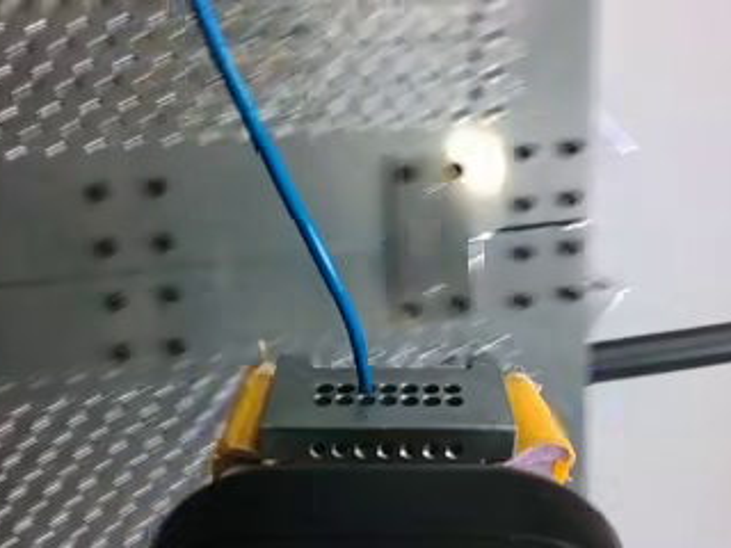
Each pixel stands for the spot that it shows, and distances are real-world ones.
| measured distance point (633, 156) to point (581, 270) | 0.081 m |
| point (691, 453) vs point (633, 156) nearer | Point (633, 156) |
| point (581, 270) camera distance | 0.430 m |
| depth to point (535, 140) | 0.411 m |
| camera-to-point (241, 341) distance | 0.408 m |
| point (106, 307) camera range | 0.392 m |
